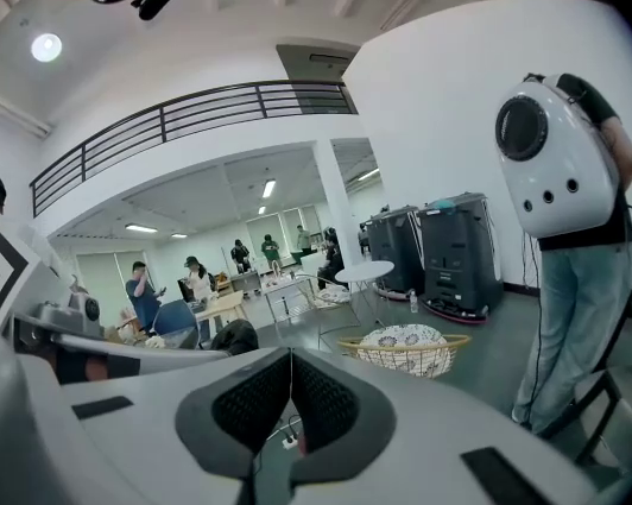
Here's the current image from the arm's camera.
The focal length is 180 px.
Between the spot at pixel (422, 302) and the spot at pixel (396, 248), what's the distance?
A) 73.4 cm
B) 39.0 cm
A) 73.4 cm

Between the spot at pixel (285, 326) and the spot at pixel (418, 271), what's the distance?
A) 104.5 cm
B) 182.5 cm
B) 182.5 cm

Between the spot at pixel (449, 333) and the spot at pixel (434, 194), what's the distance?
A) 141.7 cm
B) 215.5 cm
A) 141.7 cm

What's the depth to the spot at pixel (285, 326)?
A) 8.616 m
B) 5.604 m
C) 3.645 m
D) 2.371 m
D) 2.371 m

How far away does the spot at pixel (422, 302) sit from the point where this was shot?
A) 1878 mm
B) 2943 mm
A) 1878 mm

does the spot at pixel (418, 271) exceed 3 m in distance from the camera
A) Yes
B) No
B) No

